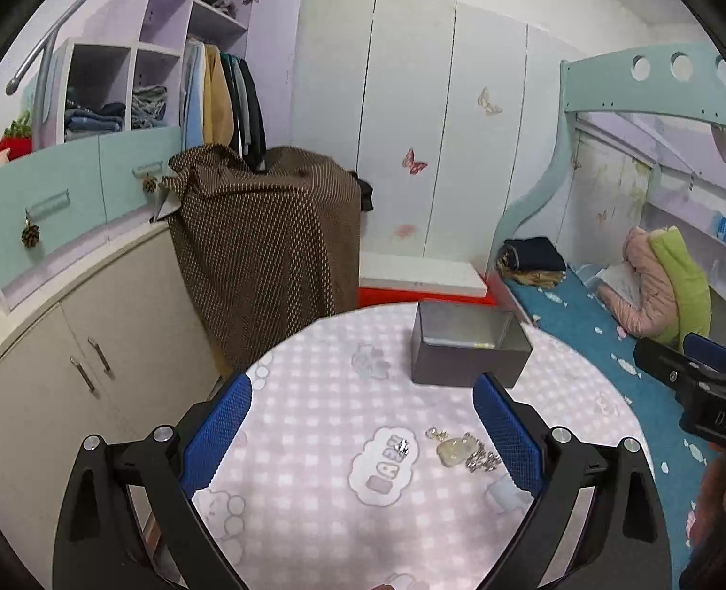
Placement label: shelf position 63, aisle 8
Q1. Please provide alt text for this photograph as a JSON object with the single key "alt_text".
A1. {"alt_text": "A grey open box and small trinkets on a checked tablecloth, with cabinets, hanging clothes and a bed behind, viewed between two black gripper fingers with blue pads."}

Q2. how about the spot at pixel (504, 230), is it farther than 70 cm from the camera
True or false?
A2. true

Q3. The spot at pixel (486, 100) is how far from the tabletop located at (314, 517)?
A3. 157.8 cm

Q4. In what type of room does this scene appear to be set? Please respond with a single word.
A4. Bedroom

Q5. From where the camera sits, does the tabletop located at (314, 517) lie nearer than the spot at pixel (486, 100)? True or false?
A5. true

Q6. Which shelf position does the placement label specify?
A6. The placement label specifies shelf position 63.

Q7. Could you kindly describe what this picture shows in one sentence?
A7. The picture shows a black gripper with blue pads reaching over a table with a checked cloth, on which a grey open box and a few small trinkets rest, in a room with cabinets, hanging clothes and a bed.

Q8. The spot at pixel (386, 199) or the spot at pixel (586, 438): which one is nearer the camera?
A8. the spot at pixel (586, 438)

